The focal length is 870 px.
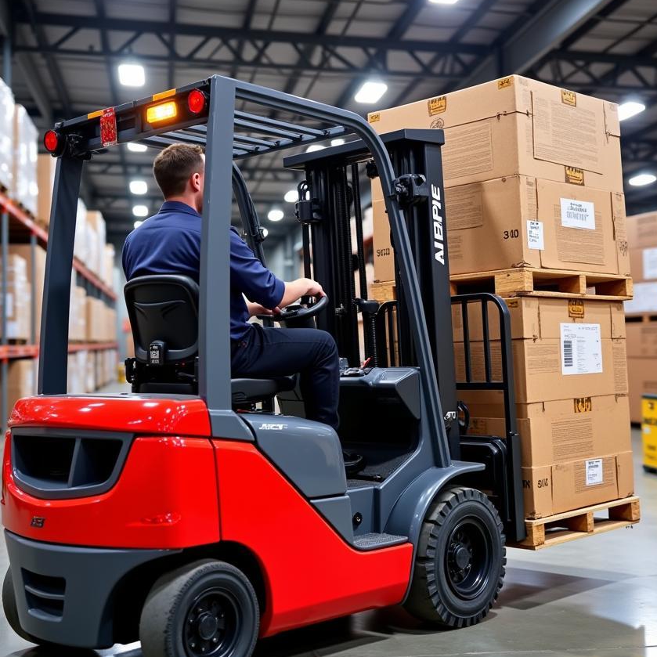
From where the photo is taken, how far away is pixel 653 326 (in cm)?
1044

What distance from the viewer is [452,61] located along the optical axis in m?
14.2

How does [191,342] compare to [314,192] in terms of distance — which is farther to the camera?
[314,192]

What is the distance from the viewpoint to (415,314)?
10.9ft

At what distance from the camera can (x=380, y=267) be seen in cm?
431

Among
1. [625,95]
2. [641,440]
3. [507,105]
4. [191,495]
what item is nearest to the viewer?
[191,495]

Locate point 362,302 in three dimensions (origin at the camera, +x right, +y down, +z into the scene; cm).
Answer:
(14, -11, 357)

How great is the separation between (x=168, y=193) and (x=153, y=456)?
1001mm

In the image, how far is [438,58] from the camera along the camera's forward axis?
14096 millimetres

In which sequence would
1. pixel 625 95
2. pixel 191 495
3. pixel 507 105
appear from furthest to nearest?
pixel 625 95, pixel 507 105, pixel 191 495

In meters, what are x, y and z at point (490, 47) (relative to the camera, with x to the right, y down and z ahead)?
(2.56, -4.44, 13.71)

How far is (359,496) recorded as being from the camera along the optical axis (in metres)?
3.21

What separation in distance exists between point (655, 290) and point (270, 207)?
2009cm

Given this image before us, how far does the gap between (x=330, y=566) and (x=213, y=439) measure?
65 centimetres

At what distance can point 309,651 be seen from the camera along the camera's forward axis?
3097mm

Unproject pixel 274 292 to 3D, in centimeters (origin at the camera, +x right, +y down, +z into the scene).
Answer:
(-18, -12, 290)

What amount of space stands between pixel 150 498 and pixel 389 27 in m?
12.1

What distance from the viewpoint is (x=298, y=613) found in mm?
2854

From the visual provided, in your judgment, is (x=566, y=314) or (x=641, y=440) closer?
(x=566, y=314)

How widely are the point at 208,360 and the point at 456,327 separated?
1.73m

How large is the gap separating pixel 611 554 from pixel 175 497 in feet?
9.64

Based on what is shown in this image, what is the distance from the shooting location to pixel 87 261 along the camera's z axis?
17526mm

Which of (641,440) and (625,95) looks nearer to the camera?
(641,440)
